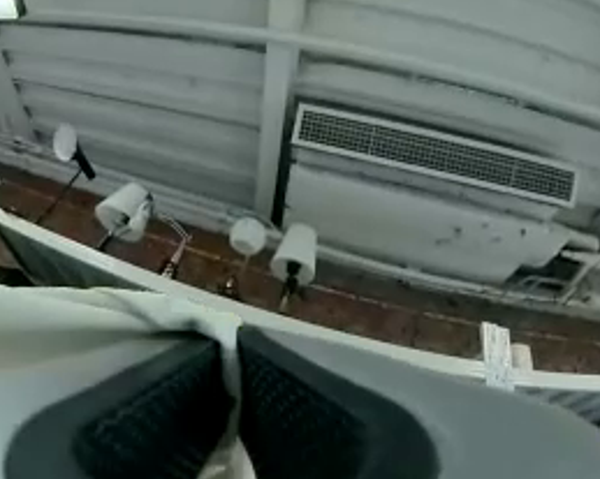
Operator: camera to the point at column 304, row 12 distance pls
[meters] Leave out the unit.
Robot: 1.21
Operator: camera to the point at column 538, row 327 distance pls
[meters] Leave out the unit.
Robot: 1.85
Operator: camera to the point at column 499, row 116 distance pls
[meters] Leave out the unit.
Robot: 1.44
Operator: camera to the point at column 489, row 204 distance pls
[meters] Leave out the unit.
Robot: 1.51
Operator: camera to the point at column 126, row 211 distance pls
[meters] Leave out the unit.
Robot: 1.18
